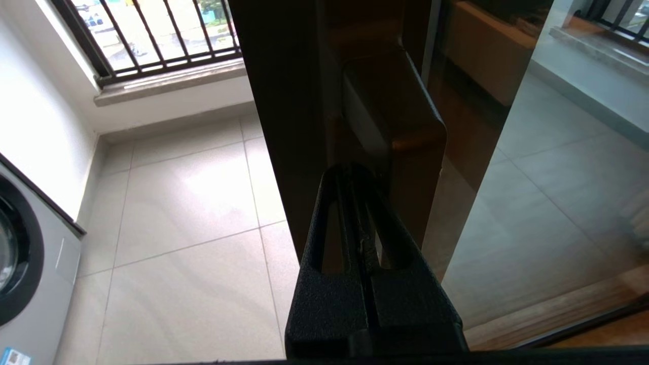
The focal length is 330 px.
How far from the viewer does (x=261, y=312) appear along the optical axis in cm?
115.7

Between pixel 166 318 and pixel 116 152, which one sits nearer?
pixel 166 318

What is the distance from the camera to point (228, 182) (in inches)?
63.41

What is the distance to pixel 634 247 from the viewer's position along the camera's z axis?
1239mm

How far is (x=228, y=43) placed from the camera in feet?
5.95

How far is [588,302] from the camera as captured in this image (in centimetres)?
109.9

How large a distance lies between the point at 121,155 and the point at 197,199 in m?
0.64

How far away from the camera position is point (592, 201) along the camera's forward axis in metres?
1.37

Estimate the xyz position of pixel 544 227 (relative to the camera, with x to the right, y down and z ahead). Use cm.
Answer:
(89.7, 17.8, 130.0)

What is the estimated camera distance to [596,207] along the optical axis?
53.39 inches

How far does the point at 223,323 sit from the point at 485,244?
1032 millimetres

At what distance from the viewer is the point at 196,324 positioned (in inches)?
45.20

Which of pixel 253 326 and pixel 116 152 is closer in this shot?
pixel 253 326

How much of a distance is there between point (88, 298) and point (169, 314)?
0.36m

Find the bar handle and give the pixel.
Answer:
(400, 121)

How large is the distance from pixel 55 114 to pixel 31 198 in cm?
55.2

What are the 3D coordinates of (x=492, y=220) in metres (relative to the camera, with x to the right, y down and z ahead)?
(0.701, 0.151, 1.337)
